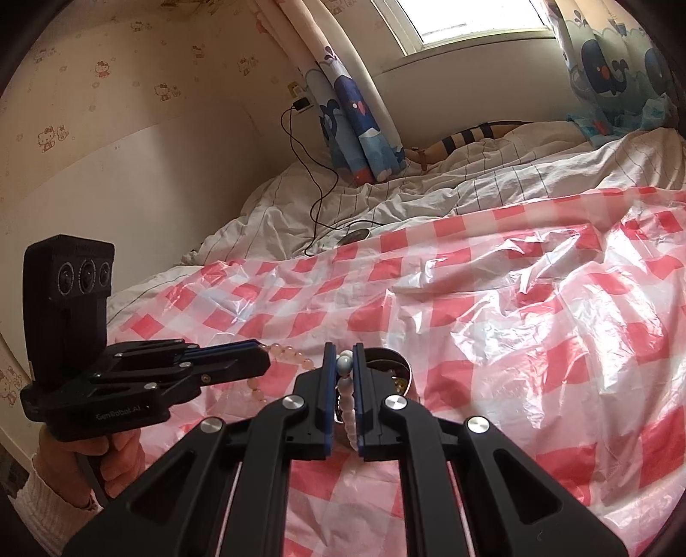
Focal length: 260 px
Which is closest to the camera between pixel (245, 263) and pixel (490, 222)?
pixel (490, 222)
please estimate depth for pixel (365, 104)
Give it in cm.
70.1
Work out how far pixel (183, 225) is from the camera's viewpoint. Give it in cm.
76.4
